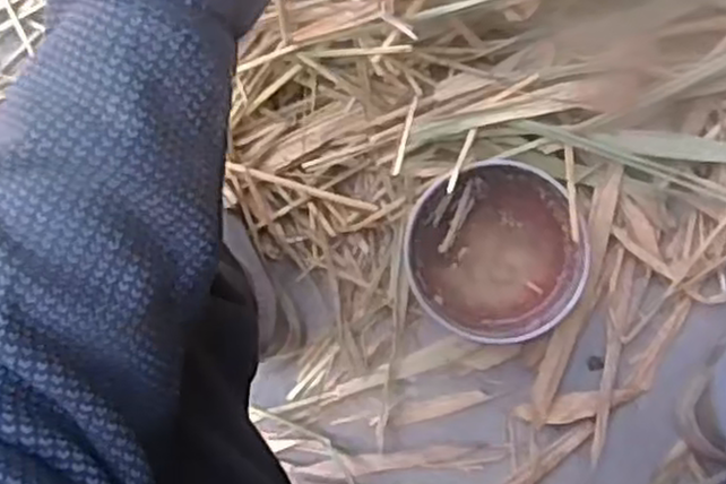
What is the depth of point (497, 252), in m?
0.747
